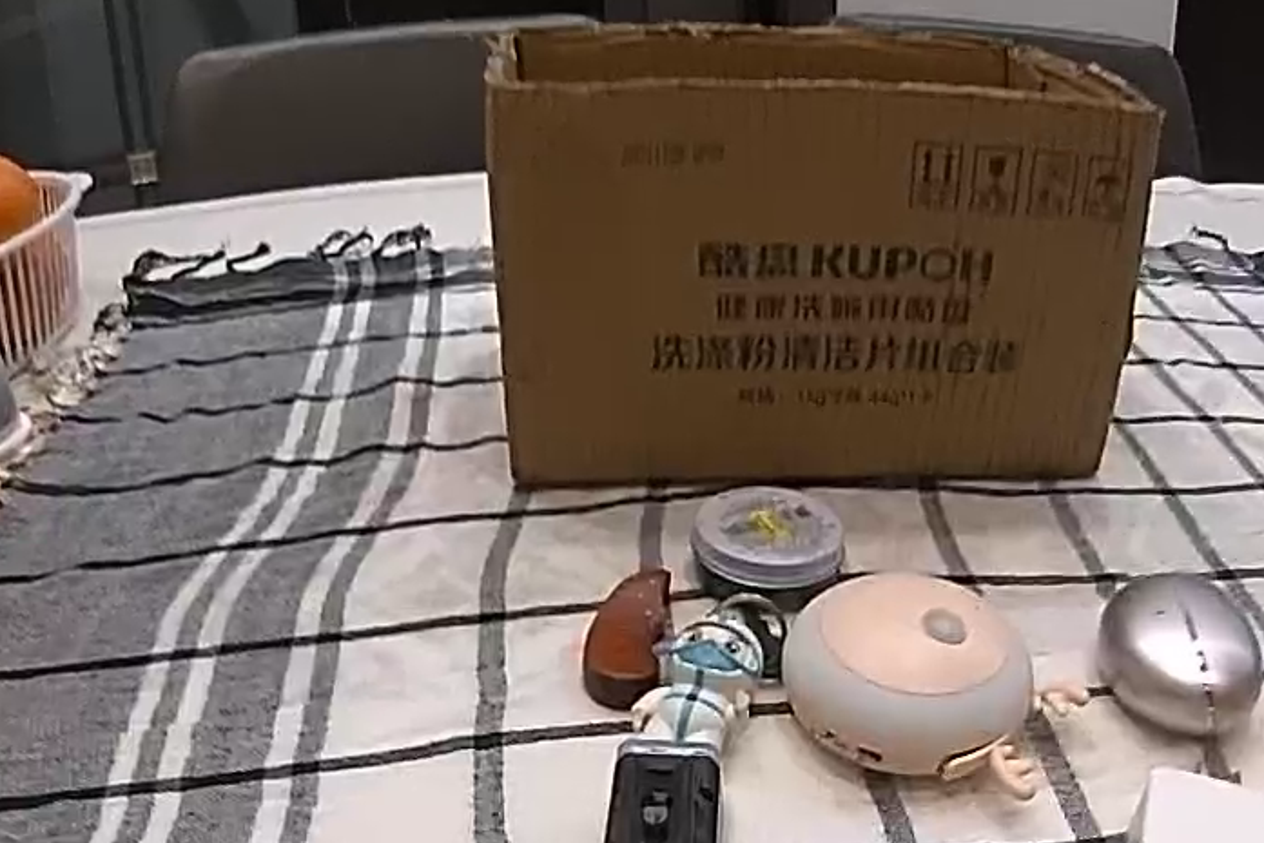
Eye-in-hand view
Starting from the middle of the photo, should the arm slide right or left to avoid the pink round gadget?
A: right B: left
B
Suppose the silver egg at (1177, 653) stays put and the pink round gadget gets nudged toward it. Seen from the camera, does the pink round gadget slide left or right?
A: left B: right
B
